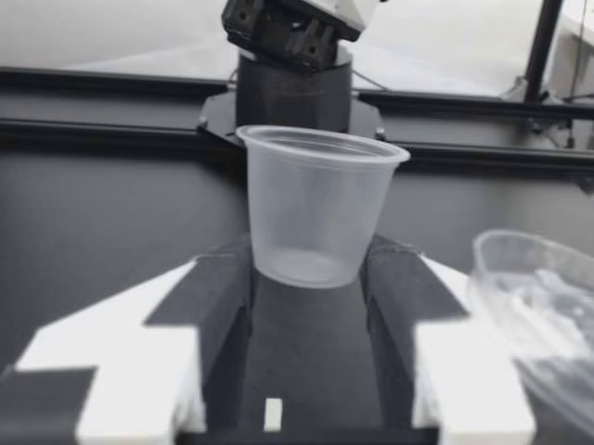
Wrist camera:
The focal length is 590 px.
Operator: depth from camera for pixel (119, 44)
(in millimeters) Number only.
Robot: 889
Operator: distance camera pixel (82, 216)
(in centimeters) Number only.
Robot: 50.5
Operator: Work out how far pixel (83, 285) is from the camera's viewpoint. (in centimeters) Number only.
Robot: 42.8
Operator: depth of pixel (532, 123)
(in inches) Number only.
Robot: 29.7
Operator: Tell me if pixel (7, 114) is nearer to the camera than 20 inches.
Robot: no
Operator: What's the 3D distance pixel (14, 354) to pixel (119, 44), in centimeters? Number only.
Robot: 63.8
